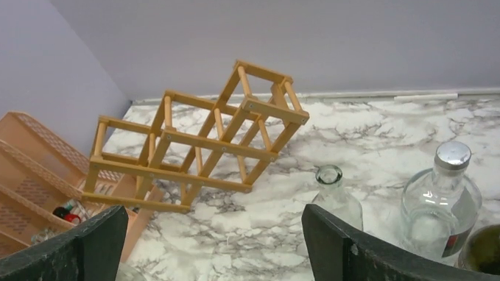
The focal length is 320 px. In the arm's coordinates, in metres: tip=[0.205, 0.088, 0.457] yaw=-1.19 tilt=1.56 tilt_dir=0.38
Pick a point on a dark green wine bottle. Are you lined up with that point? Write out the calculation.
Dark green wine bottle: at (499, 252)
Spot straight below the gripper: below the image
Error right in the image ≈ 0.195 m
Error up in the image ≈ 0.048 m
Image right, in the arm's axes = (cos(yaw), sin(yaw)) = (cos(-1.19), sin(-1.19)) = (0.372, -0.928)
Image up, in the arm's axes = (-sin(yaw), cos(yaw)) = (0.928, 0.372)
Move = error right × image right + error up × image up = 0.195 × (0.372, -0.928) + 0.048 × (0.928, 0.372) = (0.117, -0.163) m
Target = tip + move = (0.205, 0.088) + (0.117, -0.163) = (0.322, -0.075) m
Length of the move = √(0.117² + (-0.163)²) = 0.201 m
Lined up (within 0.02 m)? 0.201 ≥ 0.02, so no
